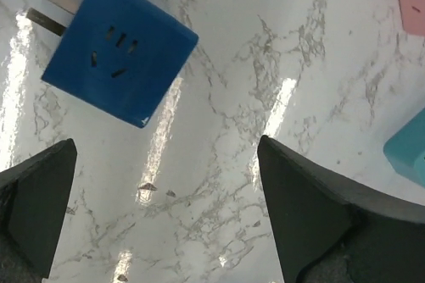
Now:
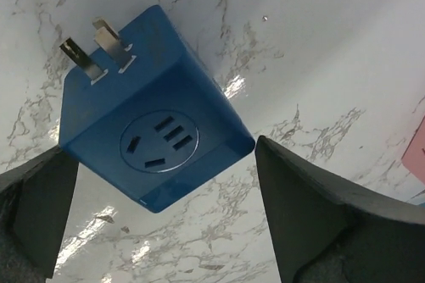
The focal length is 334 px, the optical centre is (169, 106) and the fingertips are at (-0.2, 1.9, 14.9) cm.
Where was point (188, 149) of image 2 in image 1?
[140, 52]
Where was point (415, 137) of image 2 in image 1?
[400, 1]
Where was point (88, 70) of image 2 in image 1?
[63, 34]
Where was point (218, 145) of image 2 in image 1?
[163, 45]
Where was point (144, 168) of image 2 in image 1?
[112, 78]
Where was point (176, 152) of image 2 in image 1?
[133, 57]
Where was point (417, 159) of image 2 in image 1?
[416, 19]
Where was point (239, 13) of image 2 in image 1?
out of view
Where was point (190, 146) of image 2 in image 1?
[140, 48]
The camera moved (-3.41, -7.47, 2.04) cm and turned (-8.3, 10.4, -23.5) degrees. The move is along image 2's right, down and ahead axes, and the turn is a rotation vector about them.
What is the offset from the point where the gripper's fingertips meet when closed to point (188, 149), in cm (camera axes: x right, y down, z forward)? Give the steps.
In image 1: (140, 52)
Lens distortion: small
Without the rotation = (140, 52) rotated by (8.3, -10.4, 23.5) degrees = (113, -21)
Shift in y = -21 - 149 = -170 px
Pixels from centre = -21 - 106 = -127 px
Depth = (focal length * move down - pixels from centre * move ahead) / shift = (334 * (-7.47) - (-127) * 2.04) / (-170) = (-2494.98 - (-259.08)) / (-170) = -2235.9 / (-170) = 13.2 cm
Right of the camera = (x - centre x) * depth / focal length = (188 - 169) * 13.2 / 334 = 0.8 cm
Down from the camera = (y - centre y) * depth / focal length = (149 - 106) * 13.2 / 334 = 1.7 cm
From the fingertips = (right, down, depth) - fingertips = (0.8, 1.7, 13.2) - (-0.2, 1.9, 14.9) = (1.0, -0.2, -1.7) cm
Between the fingers? maybe
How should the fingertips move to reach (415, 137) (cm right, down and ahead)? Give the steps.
In image 1: (400, 1)
Lens distortion: small
Without the rotation = (400, 1) rotated by (8.3, -10.4, 23.5) degrees = (356, 45)
Shift in y = 45 - 137 = -92 px
Pixels from centre = 45 - 106 = -61 px
Depth = (focal length * move down - pixels from centre * move ahead) / shift = (334 * (-7.47) - (-61) * 2.04) / (-92) = (-2494.98 - (-124.44)) / (-92) = -2370.54 / (-92) = 25.8 cm
Right of the camera: about 19.3 cm
Down from the camera: about 2.5 cm
From the fingertips = (right, down, depth) - fingertips = (19.3, 2.5, 25.8) - (-0.2, 1.9, 14.9) = (19.5, 0.6, 10.9) cm
Between the fingers? no
